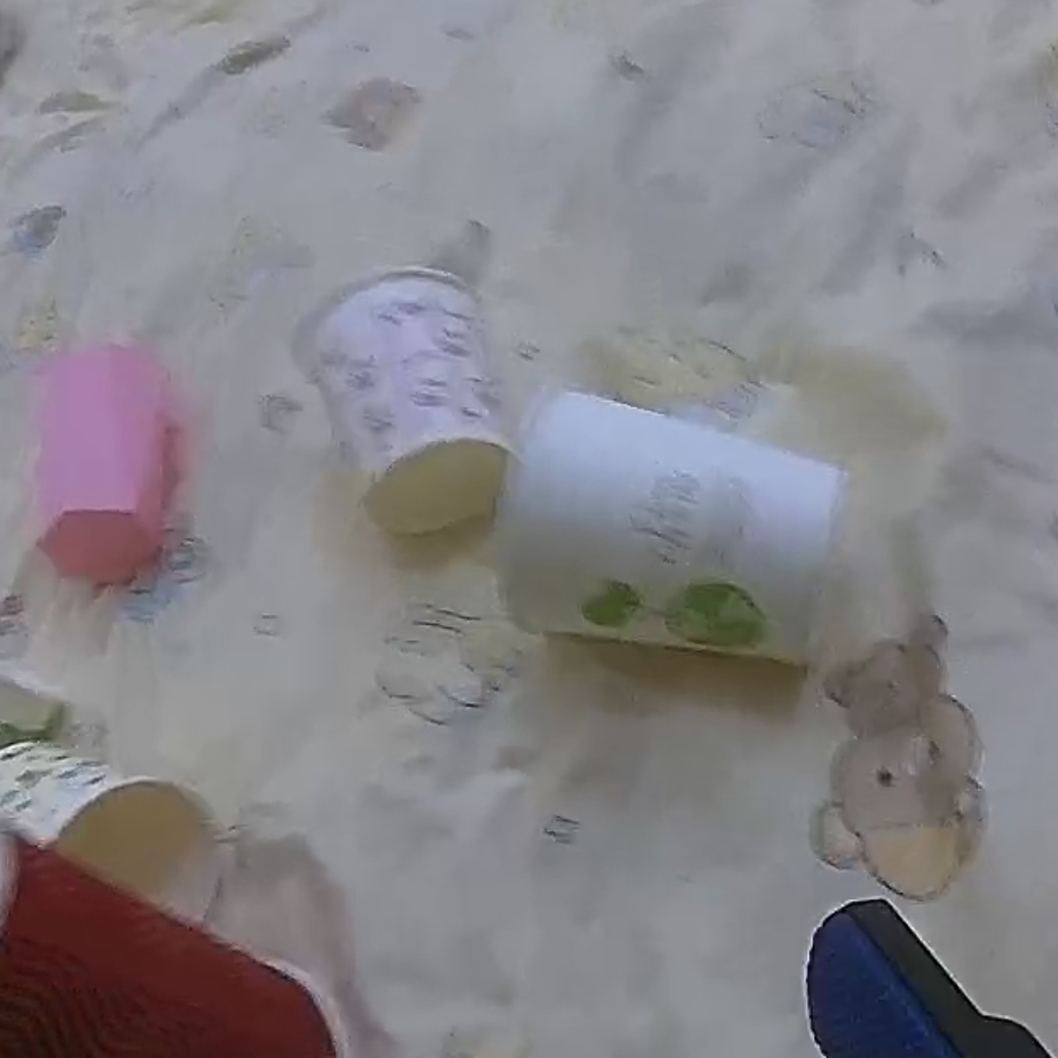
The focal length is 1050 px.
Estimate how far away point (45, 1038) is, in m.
0.201
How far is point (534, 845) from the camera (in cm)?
28.5
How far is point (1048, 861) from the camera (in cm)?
19.7
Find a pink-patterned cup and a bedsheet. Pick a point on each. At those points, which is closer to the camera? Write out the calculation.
Pink-patterned cup: pixel (101, 477), depth ~ 42.9 cm
Bedsheet: pixel (1000, 70), depth ~ 31.4 cm
Compare the depths: 31.4 < 42.9
Answer: bedsheet
